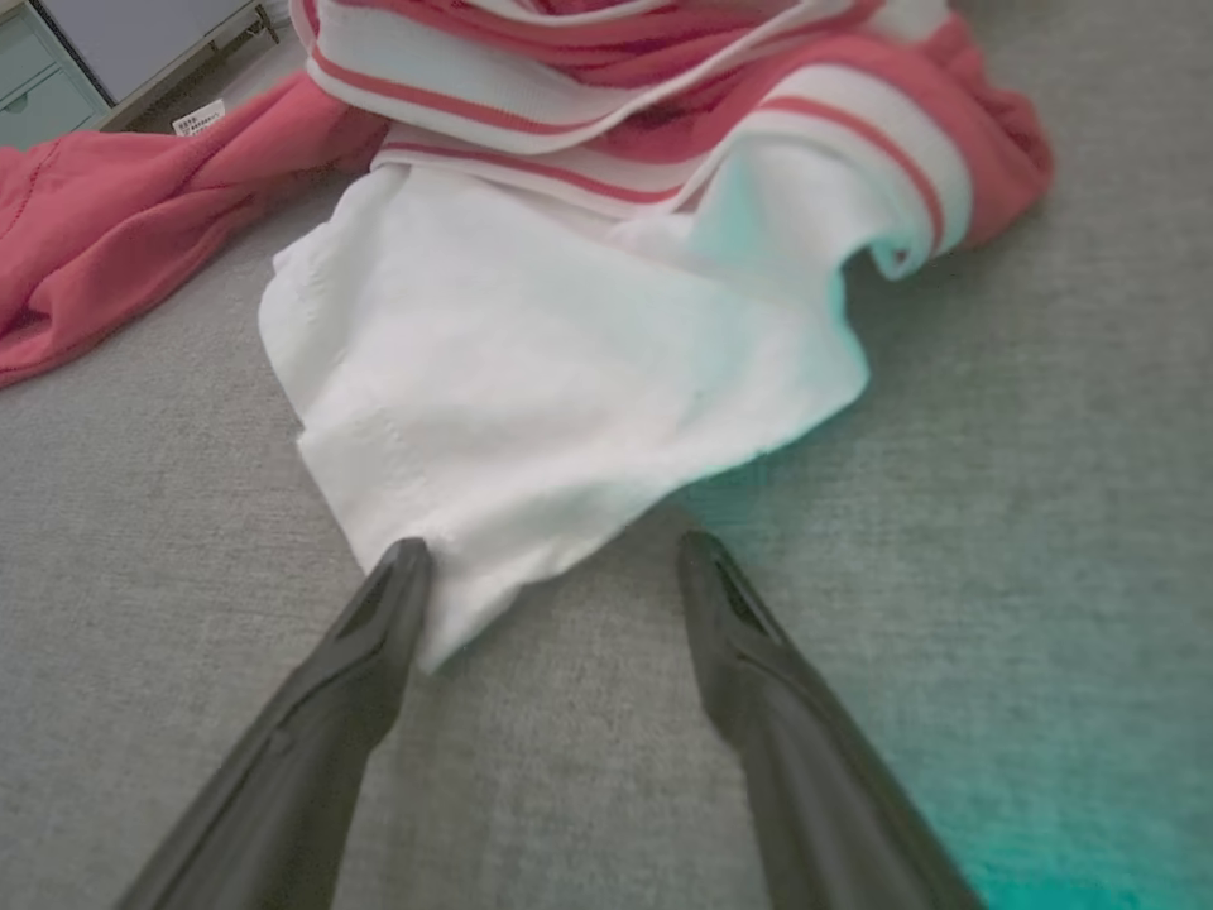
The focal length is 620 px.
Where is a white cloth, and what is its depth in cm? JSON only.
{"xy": [541, 355], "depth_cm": 11.6}
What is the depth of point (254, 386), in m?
0.15
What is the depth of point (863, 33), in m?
0.10
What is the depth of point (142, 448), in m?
0.15
